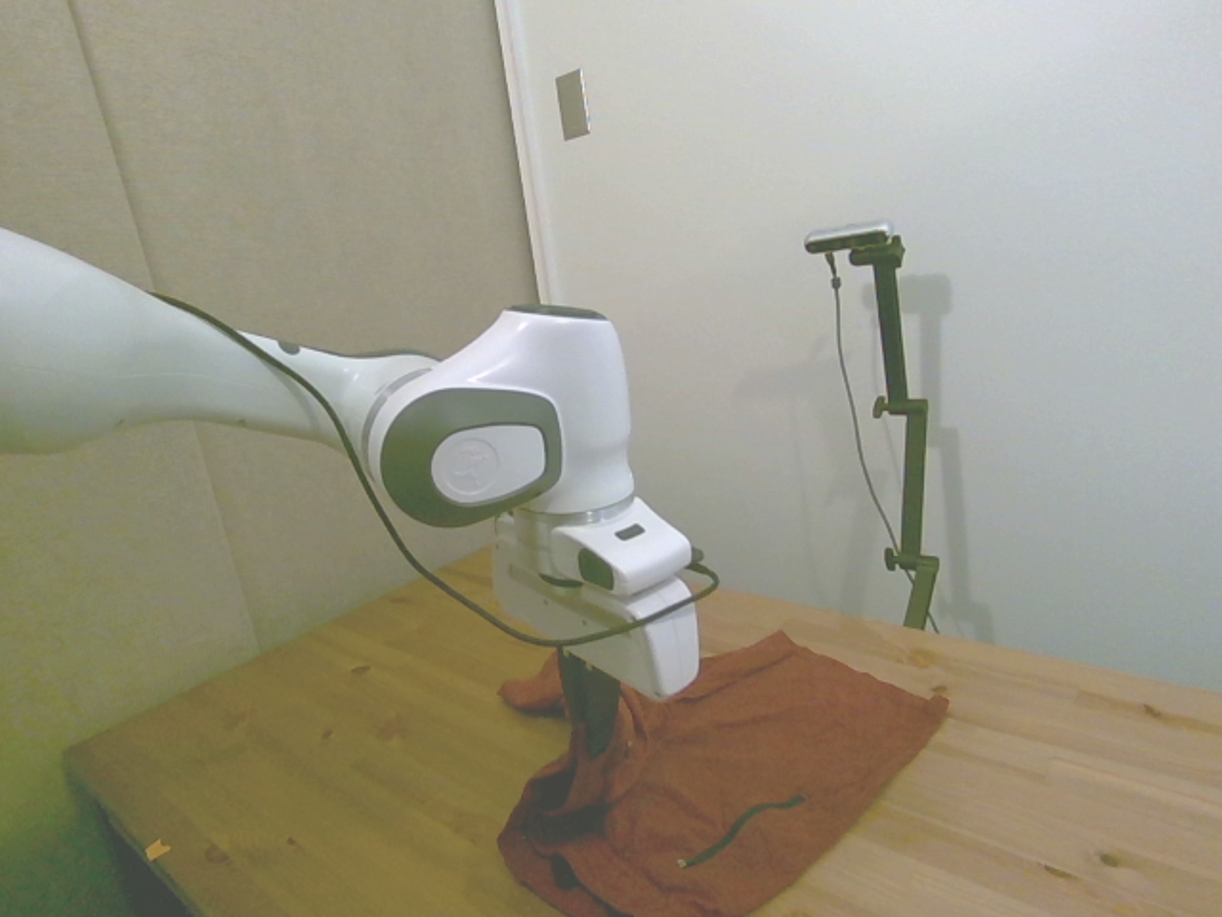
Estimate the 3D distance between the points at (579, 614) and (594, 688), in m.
0.066
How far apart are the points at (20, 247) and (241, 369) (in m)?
0.146
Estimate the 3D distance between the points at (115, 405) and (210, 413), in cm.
9.5
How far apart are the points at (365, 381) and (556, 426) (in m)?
0.147
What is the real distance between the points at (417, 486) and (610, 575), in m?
0.134
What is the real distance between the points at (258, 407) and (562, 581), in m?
0.232
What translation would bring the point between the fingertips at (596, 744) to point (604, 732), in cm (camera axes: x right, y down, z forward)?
0.6, -1.5, -1.5
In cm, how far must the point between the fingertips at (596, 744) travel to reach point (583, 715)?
3.3
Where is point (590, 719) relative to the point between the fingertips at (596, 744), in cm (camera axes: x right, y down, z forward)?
-0.4, -2.8, -2.3
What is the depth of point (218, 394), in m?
0.463
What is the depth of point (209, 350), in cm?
45.0
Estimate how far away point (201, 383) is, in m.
0.451
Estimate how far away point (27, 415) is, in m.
0.330
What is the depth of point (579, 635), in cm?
54.6
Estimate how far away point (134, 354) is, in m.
0.372
